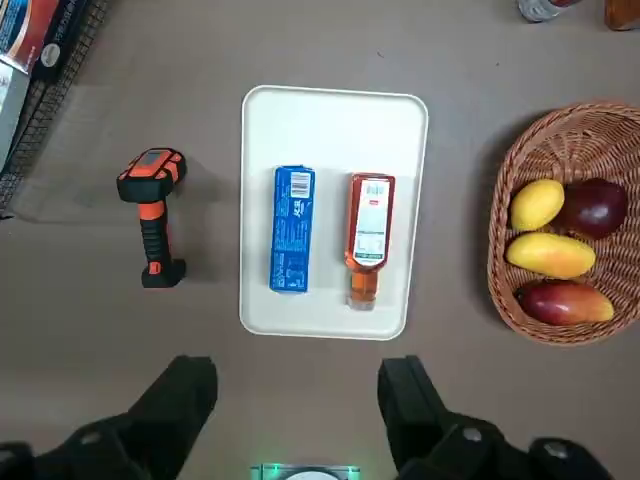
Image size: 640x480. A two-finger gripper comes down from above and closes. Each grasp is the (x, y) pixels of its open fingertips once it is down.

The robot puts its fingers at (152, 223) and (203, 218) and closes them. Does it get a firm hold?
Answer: No

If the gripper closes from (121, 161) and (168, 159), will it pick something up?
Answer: No

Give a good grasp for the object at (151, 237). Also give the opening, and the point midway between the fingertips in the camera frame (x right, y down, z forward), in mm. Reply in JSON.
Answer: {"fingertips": [[131, 214], [181, 221]], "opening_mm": 68, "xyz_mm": [-225, -35, 520]}

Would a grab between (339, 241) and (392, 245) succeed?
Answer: Yes

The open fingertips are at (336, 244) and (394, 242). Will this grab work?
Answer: Yes

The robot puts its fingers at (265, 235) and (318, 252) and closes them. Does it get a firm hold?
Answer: Yes

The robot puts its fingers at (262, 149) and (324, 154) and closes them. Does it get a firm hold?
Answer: No

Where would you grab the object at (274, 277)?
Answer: [[267, 225], [318, 229]]

